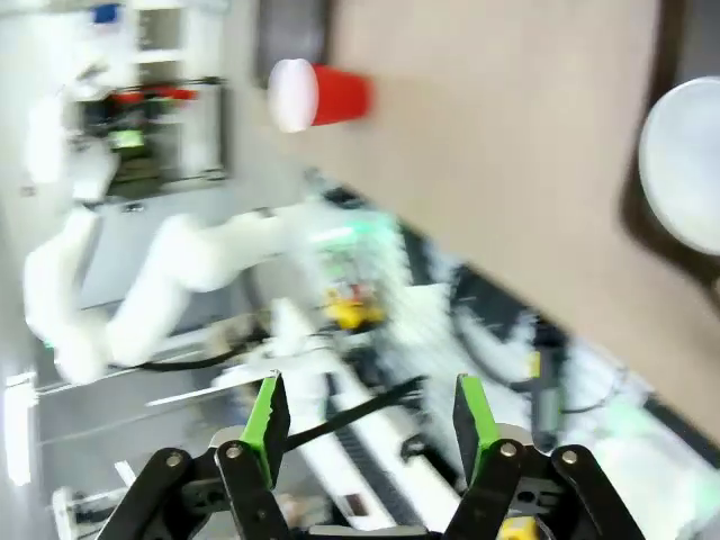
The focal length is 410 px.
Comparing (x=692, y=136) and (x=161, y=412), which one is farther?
(x=161, y=412)

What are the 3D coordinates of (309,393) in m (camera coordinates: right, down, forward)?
(-0.149, 0.338, 1.158)

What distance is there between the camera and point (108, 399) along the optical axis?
276.0cm

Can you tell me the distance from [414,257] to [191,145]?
10.256 ft

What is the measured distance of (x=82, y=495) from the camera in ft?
6.606

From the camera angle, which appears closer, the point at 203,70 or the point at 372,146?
the point at 372,146

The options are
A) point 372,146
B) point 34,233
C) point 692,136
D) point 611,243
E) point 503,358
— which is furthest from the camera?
point 34,233

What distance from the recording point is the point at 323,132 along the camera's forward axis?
658 mm

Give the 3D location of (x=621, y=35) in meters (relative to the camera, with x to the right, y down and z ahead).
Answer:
(0.217, -0.202, 0.245)

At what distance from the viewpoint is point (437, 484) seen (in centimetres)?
78.3

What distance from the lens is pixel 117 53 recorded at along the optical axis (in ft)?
7.935

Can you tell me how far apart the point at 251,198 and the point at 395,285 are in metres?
2.537

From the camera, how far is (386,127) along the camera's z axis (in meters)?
0.526

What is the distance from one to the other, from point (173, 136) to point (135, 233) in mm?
967

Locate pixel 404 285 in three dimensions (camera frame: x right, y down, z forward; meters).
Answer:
(0.087, 0.014, 0.811)

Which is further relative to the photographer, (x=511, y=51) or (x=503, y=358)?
(x=503, y=358)

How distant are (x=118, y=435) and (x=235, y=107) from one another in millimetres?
2727

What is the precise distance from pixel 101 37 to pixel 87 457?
3156 mm

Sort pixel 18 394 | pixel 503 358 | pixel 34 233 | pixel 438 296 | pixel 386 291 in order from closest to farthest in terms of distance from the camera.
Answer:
1. pixel 503 358
2. pixel 438 296
3. pixel 386 291
4. pixel 18 394
5. pixel 34 233

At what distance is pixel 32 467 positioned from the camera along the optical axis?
2021mm

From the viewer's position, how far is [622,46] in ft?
0.816

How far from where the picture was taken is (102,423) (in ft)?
8.430

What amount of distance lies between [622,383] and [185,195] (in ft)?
12.075
